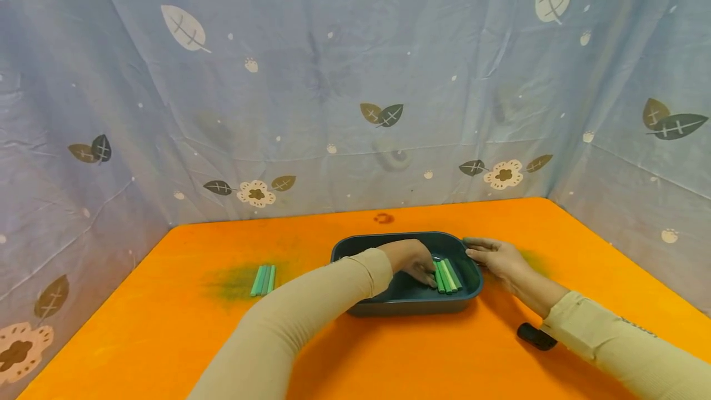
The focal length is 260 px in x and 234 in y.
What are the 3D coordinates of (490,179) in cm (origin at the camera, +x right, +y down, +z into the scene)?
(34.3, -5.8, 65.1)

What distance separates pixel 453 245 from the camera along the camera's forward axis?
1.669ft

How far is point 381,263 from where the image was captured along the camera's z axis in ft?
1.134

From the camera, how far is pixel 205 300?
0.476 meters

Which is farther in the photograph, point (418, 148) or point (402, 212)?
point (402, 212)

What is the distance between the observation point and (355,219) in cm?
66.2

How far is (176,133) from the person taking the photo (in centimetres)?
54.7

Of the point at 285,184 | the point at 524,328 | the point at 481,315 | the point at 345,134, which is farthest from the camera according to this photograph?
the point at 285,184

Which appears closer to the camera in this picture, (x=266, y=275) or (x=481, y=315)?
(x=481, y=315)

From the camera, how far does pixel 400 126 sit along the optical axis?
1.834 feet

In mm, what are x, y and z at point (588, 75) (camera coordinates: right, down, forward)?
(477, -281, 527)

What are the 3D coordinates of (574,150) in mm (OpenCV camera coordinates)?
(502, -128, 592)

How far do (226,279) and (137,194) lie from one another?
12.69 inches

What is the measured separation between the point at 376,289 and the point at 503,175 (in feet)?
1.640

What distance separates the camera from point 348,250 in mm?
508

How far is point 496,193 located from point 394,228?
0.297m

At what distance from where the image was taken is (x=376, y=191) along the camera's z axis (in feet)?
2.162

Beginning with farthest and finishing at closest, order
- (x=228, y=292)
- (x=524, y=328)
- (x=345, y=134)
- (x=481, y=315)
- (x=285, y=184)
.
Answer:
(x=285, y=184), (x=345, y=134), (x=228, y=292), (x=481, y=315), (x=524, y=328)

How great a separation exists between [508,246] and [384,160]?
32.2cm

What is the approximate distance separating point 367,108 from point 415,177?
0.729 feet

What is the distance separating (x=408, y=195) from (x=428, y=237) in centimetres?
19.1

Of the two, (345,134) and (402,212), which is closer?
(345,134)

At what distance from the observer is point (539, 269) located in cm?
47.6
